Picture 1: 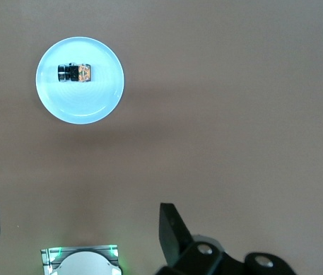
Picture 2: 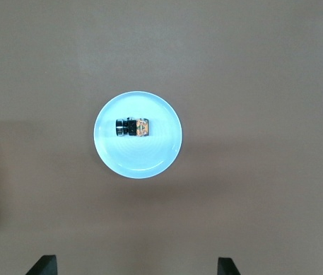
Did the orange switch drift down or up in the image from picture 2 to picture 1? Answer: up
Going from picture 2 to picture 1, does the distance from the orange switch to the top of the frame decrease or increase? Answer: decrease
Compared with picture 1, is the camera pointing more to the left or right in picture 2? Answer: left
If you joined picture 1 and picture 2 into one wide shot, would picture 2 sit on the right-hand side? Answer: no
